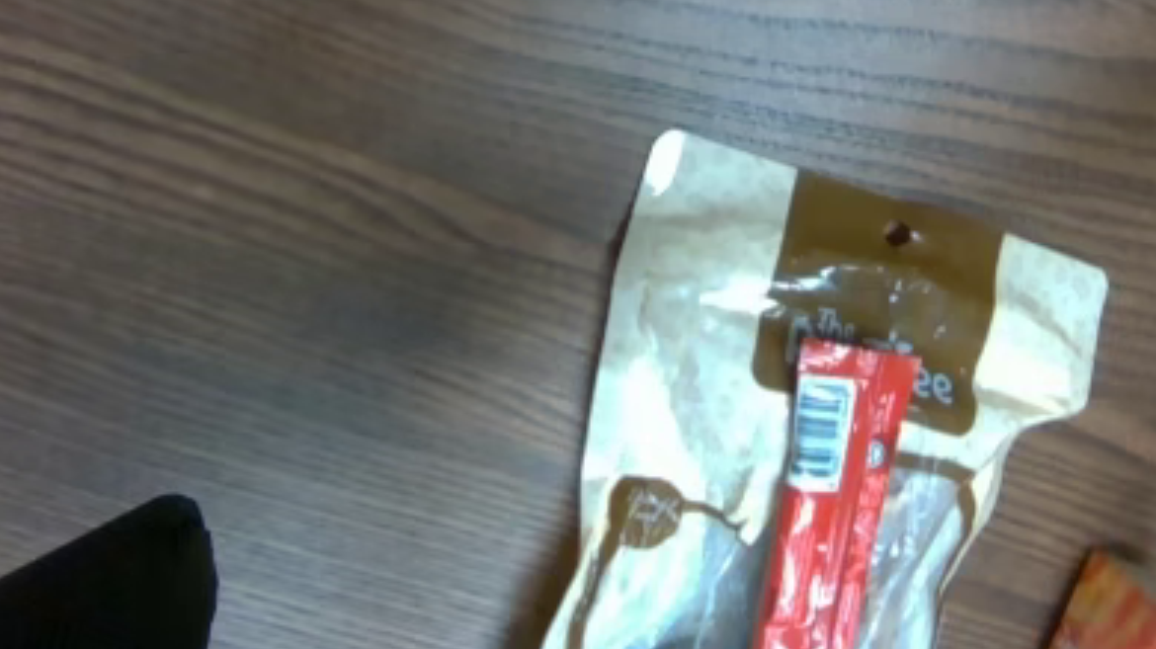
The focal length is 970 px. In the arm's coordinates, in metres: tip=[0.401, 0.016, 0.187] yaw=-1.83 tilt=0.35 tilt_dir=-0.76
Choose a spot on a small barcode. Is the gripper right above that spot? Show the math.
Small barcode: at (822, 416)
Spot straight below the gripper: (589, 226)
Gap right in the image: about 0.060 m
Gap up in the image: about -0.048 m
Image right, in the arm's axes = (cos(yaw), sin(yaw)) = (cos(-1.83), sin(-1.83)) = (-0.256, -0.967)
Image up, in the arm's axes = (-sin(yaw), cos(yaw)) = (0.967, -0.256)
Move = gap right * image right + gap up * image up = 0.060 * (-0.256, -0.967) + (-0.048) * (0.967, -0.256) = (-0.062, -0.046) m
Goal = tip + move = (0.401, 0.016) + (-0.062, -0.046) = (0.339, -0.030) m
Length of the move = sqrt((-0.062)^2 + (-0.046)^2) = 0.077 m
Lined up (within 0.02 m)? 0.077 >= 0.02, so no
